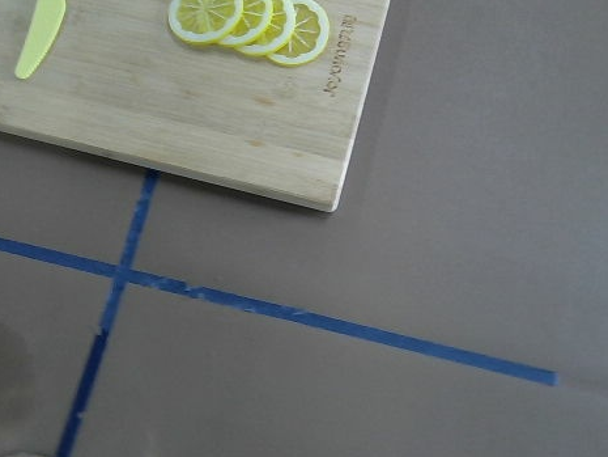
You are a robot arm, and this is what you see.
Distance (the surface at (66, 183), the surface at (151, 379)) ... 16 cm
the surface at (106, 36) z distance from camera ... 47 cm
the surface at (151, 379) camera distance ... 42 cm
the surface at (531, 199) to the surface at (84, 246) straight line ... 34 cm
